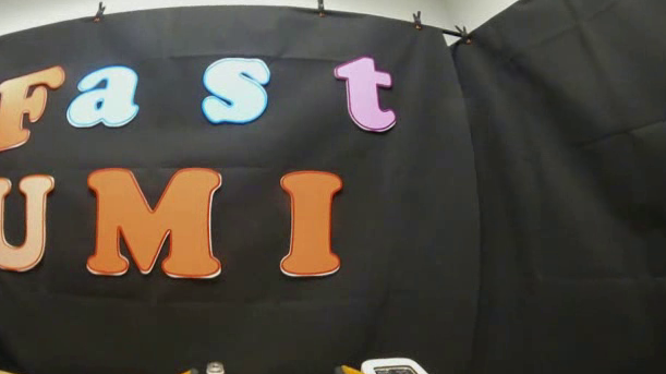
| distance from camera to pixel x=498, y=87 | 1042mm. |
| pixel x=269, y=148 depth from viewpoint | 922mm. |
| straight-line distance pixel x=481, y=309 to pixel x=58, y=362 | 1278mm. |
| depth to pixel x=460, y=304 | 980mm. |
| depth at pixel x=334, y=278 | 901mm. |
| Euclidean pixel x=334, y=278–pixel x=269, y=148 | 429mm. |
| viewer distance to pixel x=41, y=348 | 614mm. |
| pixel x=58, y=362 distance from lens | 620mm. |
